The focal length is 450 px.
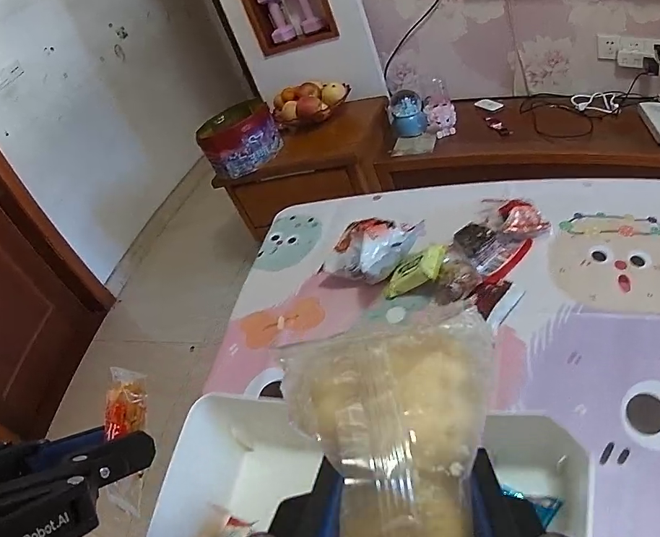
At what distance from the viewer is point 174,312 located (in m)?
1.79

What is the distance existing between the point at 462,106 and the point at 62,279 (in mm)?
1958

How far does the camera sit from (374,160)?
50.88 inches

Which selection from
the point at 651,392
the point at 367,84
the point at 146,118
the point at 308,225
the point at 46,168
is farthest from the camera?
the point at 146,118

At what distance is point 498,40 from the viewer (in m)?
1.25

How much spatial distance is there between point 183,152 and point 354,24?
164.4 cm

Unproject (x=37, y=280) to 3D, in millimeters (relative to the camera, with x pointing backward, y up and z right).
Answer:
(-1846, 12, -1456)

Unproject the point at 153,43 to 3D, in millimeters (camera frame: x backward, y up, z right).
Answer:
(-2286, 1390, -1105)

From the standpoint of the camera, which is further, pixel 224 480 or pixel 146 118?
pixel 146 118

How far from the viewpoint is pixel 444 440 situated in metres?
0.10

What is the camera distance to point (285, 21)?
138.5 cm

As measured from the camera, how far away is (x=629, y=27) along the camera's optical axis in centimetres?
102.7

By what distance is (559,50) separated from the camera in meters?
1.19

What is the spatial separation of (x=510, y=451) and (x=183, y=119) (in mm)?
2766

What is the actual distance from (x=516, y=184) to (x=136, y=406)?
520 mm

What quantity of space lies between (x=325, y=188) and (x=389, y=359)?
119.4 centimetres

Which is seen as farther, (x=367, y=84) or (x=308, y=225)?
(x=367, y=84)

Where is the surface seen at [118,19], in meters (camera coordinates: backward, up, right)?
(-2.018, 1.451, -1.246)

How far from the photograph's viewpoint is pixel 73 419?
1597 millimetres

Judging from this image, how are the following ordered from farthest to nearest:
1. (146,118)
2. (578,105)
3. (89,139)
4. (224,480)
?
(146,118) > (89,139) > (578,105) > (224,480)

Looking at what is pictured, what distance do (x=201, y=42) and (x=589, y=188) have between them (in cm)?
288.5

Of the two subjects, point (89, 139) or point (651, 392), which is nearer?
point (651, 392)

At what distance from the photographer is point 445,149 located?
1.24 meters
